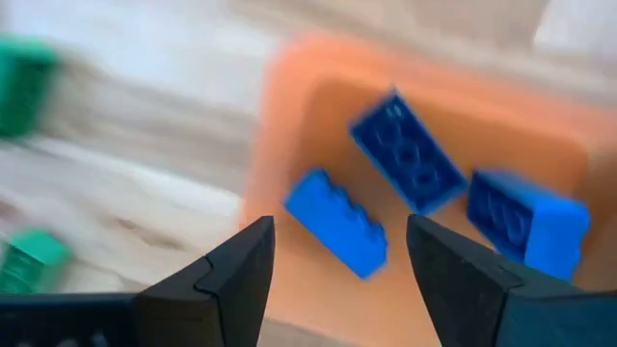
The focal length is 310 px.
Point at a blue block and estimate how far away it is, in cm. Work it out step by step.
Location: (318, 202)
Edge pixels: (299, 184), (382, 265)
Span in pixels = √((382 - 299)² + (265 - 184)²) = 116 px
Actual span ≈ 6.6 cm
Distance = focal length · actual span / span in pixels = 310 · 6.6 / 116 = 17.6 cm
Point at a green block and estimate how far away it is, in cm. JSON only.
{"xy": [37, 255], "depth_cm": 21.7}
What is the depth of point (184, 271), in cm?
6.8
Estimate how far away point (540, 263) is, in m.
0.132
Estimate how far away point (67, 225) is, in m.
0.234
